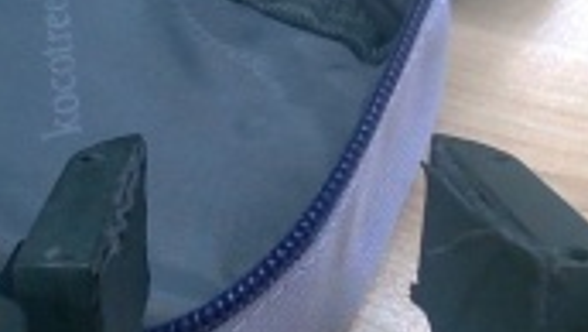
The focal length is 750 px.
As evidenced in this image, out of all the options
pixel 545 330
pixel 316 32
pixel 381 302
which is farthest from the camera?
pixel 316 32

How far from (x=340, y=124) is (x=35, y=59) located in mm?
70

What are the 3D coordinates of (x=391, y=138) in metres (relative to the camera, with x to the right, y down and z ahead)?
(0.013, -0.004, 0.106)

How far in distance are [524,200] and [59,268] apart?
0.050m

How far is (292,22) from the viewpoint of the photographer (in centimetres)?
16.7

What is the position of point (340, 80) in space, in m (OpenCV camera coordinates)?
(0.009, -0.018, 0.159)

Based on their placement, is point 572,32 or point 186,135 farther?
point 572,32

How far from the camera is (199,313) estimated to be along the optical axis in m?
0.082

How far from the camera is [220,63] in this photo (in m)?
0.162

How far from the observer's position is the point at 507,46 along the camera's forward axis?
174 millimetres

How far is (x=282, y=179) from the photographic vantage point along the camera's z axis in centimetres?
14.5

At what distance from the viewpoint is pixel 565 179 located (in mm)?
156

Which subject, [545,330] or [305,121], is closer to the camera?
[545,330]

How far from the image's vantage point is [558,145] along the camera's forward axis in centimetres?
16.0

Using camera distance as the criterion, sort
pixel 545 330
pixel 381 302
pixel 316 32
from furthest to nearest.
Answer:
pixel 316 32 → pixel 381 302 → pixel 545 330

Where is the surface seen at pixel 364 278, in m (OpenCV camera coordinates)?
(0.012, 0.020, 0.135)

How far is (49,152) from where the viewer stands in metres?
0.150

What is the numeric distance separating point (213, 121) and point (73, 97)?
3.2 centimetres

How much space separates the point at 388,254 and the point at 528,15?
0.240ft

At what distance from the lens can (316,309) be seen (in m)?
0.102

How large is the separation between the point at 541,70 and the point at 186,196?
0.276 ft

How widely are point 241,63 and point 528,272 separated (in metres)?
0.099
